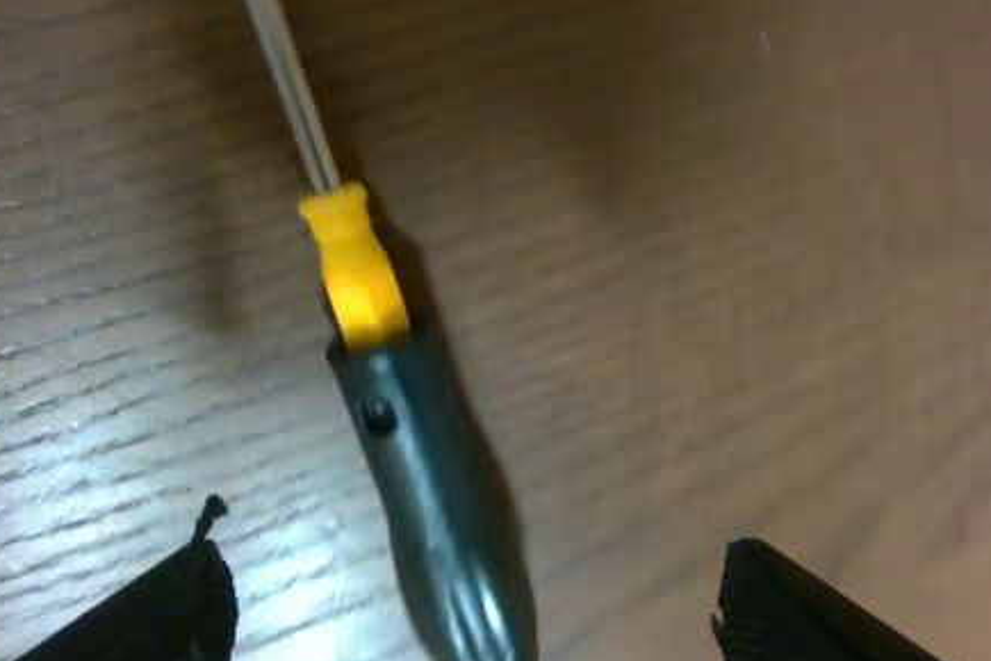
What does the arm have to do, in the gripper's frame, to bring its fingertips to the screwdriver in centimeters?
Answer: left by 1 centimetre, up by 0 centimetres, forward by 3 centimetres
